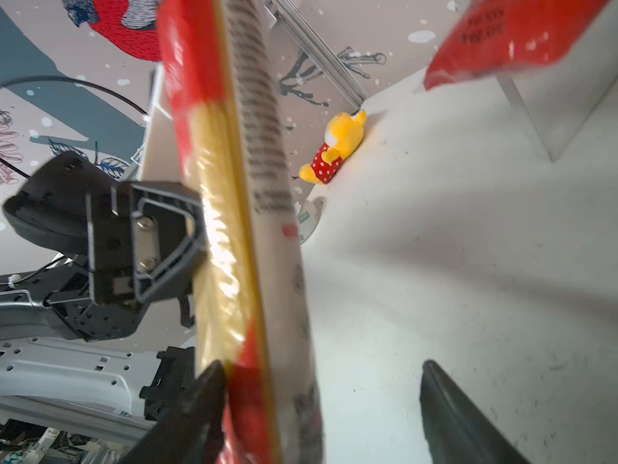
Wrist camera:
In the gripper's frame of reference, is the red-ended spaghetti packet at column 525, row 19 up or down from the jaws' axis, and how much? 0.108 meters up
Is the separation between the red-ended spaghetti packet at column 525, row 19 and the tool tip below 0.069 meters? No
